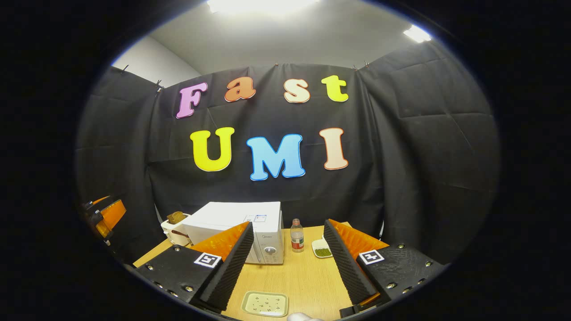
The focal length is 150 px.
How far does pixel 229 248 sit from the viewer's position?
88mm

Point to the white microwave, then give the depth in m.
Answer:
[238, 214], 0.565 m

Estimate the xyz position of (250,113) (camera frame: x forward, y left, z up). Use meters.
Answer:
(0.872, 0.244, 0.378)

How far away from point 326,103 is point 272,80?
432 mm

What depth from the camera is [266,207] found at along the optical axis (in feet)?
2.056

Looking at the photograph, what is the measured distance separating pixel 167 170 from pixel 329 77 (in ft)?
4.951

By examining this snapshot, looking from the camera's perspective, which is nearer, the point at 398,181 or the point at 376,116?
the point at 398,181

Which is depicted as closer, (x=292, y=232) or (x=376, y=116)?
(x=292, y=232)

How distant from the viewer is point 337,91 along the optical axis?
35.42 inches

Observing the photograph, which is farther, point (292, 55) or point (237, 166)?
point (292, 55)

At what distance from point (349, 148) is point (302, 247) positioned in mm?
726

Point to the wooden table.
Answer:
(303,276)

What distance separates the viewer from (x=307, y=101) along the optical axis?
35.10 inches

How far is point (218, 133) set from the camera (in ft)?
2.802

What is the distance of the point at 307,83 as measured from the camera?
89.7cm

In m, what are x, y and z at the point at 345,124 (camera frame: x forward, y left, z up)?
(0.887, -0.399, 0.301)

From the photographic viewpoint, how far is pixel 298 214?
88.9cm

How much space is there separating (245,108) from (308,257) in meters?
1.044

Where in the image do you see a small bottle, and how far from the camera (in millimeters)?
(297, 235), 550 millimeters

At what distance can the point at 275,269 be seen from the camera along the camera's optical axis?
17.81 inches

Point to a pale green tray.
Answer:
(264,304)
